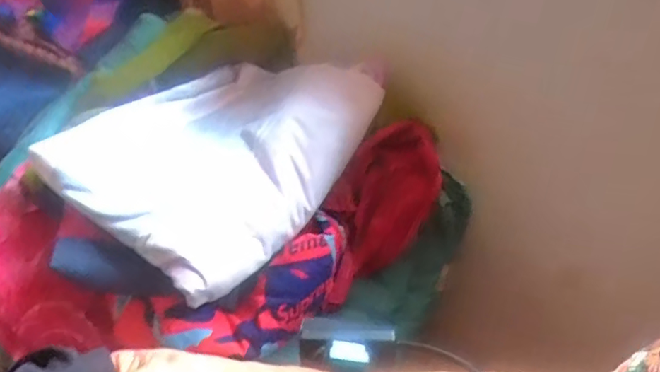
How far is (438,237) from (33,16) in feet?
2.292

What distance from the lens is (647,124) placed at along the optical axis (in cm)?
60.6

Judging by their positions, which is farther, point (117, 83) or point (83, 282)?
point (117, 83)

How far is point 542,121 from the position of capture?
69.6 cm

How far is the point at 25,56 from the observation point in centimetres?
82.6

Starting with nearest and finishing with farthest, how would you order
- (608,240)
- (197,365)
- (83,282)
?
1. (197,365)
2. (83,282)
3. (608,240)

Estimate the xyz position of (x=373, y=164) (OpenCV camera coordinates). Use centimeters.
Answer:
(6.0, -3.0, 75.3)

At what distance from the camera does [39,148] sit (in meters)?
0.670

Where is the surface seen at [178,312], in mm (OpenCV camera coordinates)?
(-180, 151, 647)

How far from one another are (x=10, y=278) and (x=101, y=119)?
242mm

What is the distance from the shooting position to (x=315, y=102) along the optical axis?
74.3 centimetres

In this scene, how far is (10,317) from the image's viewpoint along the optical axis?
28.02 inches

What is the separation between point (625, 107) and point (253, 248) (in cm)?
44.0

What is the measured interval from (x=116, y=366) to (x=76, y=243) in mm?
355

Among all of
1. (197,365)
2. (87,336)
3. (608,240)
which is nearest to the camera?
(197,365)

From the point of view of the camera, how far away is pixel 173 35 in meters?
0.806

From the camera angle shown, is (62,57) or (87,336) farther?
(62,57)

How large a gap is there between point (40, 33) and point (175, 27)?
0.745 feet

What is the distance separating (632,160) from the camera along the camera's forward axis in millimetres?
668

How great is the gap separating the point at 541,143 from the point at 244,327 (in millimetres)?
445

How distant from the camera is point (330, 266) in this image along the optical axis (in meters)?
0.660

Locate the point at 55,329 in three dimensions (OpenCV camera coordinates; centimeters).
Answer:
(-36.1, 18.8, 71.5)

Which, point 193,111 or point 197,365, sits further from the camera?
point 193,111
